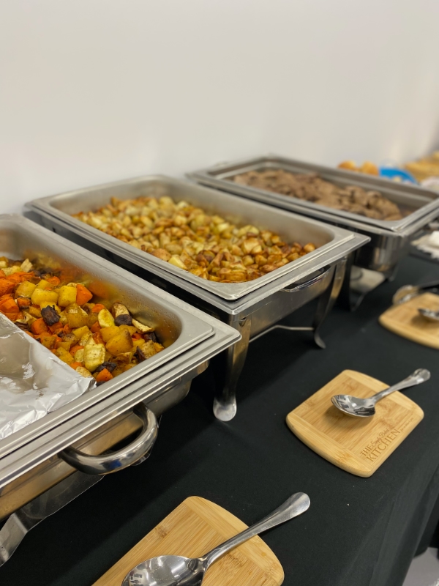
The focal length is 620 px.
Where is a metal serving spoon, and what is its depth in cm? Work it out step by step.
Location: (371, 401)
Edge pixels: (340, 410), (429, 374)
Apparent size = √((429 − 340)² + (410 − 374)²) = 96 px
True size ≈ 13.6 cm
Distance from the camera = focal length × true size ÷ apparent size = 620 × 13.6 ÷ 96 = 87.8 cm
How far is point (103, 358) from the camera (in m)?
0.754
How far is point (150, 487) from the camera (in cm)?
77.7
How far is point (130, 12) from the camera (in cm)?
105.6
